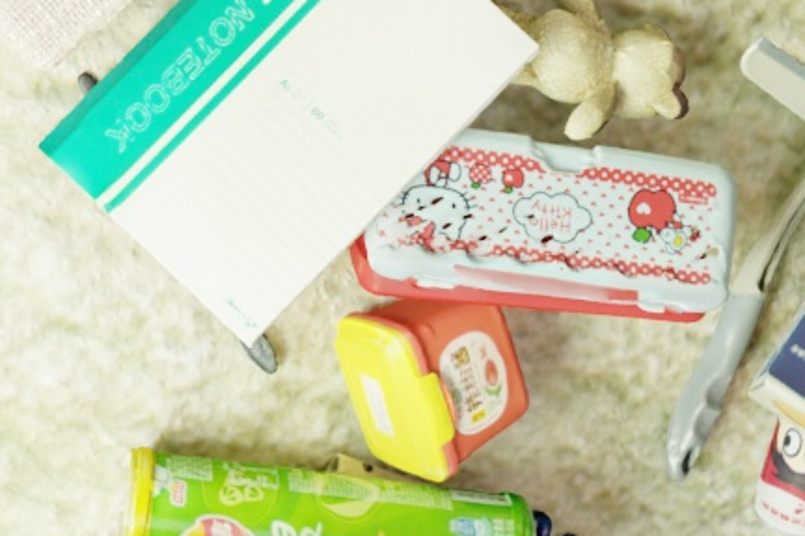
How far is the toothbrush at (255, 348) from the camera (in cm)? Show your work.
Edge pixels: (80, 74), (274, 371)
Physical size parallel to the image plane ≈ 18.4 cm
Apparent size = √((274 − 80)² + (371 − 74)²) = 355 px
Focal length ≈ 1710 px
Distance from the camera = focal length × physical size / apparent size = 1710 × 18.4 / 355 = 88.6 cm
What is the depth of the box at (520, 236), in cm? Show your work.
Edge pixels: (358, 238), (730, 270)
Physical size parallel to the image plane ≈ 19.5 cm
Apparent size = √((730 − 358)² + (270 − 238)²) = 373 px
Distance from the camera = focal length × physical size / apparent size = 1710 × 19.5 / 373 = 89.4 cm
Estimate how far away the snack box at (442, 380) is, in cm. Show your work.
Edge pixels: (347, 391), (527, 391)
Physical size parallel to the image plane ≈ 9.7 cm
Apparent size = 527 − 347 = 180 px
Distance from the camera = focal length × physical size / apparent size = 1710 × 9.7 / 180 = 92.2 cm
